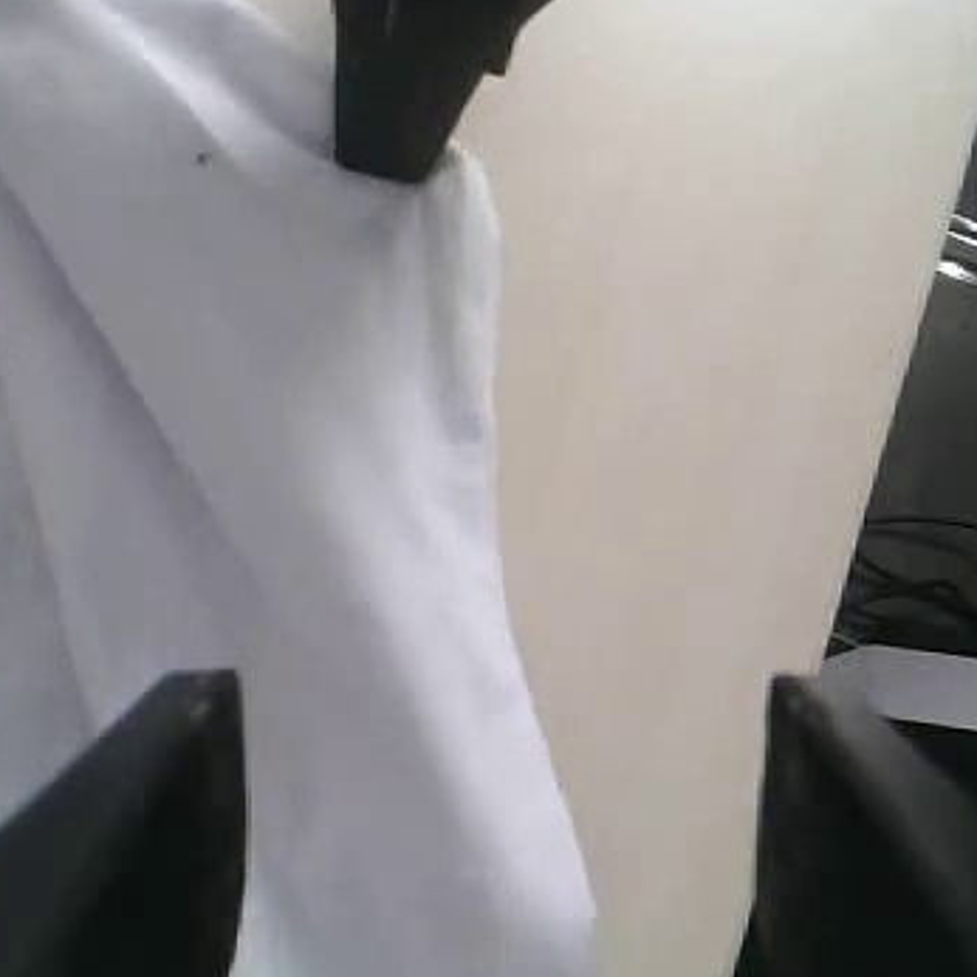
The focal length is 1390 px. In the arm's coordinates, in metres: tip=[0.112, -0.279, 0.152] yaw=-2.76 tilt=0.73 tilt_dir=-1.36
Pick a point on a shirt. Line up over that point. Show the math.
Shirt: pixel (252, 526)
Where the gripper would land: (380, 855)
Gap right in the image ≈ -0.029 m
Gap up in the image ≈ 0.063 m
Image right, in the arm's axes = (cos(yaw), sin(yaw)) = (cos(-2.76), sin(-2.76)) = (-0.928, -0.372)
Image up, in the arm's axes = (-sin(yaw), cos(yaw)) = (0.372, -0.928)
Move = gap right × image right + gap up × image up = -0.029 × (-0.928, -0.372) + 0.063 × (0.372, -0.928) = (0.050, -0.048) m
New position = tip + move = (0.112, -0.279) + (0.050, -0.048) = (0.162, -0.327) m
Distance to move = √(0.050² + (-0.048)²) = 0.069 m
Lined up before the move (within 0.02 m)? 0.069 ≥ 0.02, so no
